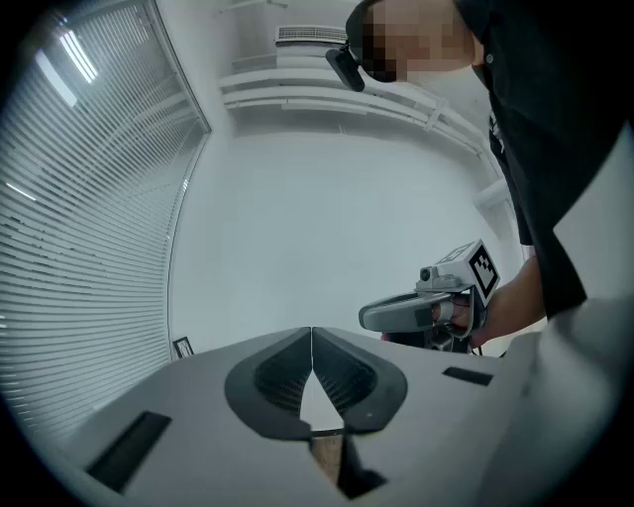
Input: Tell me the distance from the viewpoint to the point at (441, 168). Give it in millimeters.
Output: 1360 mm
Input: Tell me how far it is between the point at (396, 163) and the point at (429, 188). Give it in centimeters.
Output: 42.4 cm
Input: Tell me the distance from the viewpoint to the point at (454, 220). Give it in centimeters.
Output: 119.7 cm
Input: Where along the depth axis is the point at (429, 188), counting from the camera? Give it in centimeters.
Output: 125.1 cm
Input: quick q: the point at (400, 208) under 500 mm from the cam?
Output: No
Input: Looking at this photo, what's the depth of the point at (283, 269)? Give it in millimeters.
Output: 973 mm
